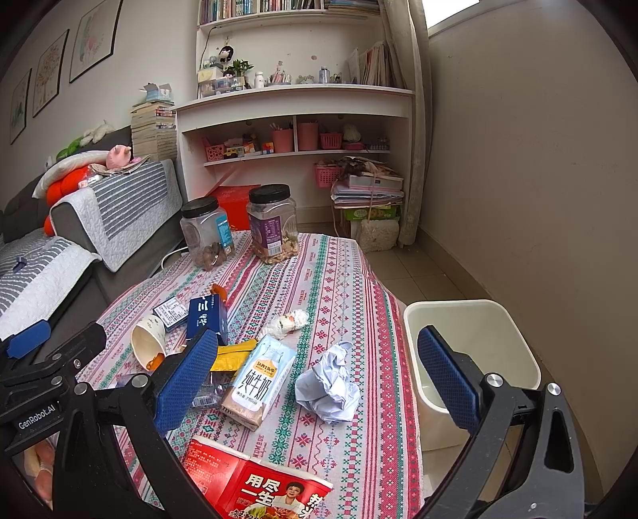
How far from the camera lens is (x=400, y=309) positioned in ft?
1.467

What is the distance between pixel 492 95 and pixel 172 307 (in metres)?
1.044

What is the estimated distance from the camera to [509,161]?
0.527m

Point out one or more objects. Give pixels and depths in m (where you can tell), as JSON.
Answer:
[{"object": "small wrapper wad", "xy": [287, 323], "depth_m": 0.358}, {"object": "cream bin", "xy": [471, 343], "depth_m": 0.436}, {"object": "crumpled white paper", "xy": [331, 385], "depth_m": 0.219}, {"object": "red noodle cup", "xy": [255, 485]}, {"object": "milk carton", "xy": [257, 381], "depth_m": 0.255}]

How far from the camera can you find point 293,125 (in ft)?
3.480

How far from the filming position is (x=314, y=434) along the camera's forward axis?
22.9 centimetres

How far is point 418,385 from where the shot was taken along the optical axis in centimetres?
27.3

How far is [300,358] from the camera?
33.3 cm

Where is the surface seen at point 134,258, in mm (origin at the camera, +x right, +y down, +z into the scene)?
(-765, -11, 805)

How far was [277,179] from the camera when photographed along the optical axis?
1347mm

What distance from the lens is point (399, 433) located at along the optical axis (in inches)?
8.59

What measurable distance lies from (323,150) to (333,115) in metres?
0.238

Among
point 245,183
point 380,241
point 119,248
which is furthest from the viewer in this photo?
point 245,183

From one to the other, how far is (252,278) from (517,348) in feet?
1.794

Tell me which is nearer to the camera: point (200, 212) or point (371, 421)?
point (371, 421)

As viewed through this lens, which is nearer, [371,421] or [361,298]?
[371,421]

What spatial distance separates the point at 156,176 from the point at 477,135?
136.2 cm

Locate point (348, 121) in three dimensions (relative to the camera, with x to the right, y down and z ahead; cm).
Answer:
(15.8, -75.2, 116.7)
